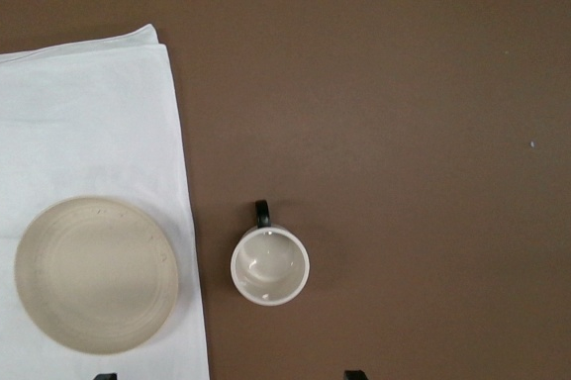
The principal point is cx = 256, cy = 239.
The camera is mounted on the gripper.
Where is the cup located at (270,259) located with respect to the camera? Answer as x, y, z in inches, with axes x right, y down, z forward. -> (0.8, 1.2, 21.4)
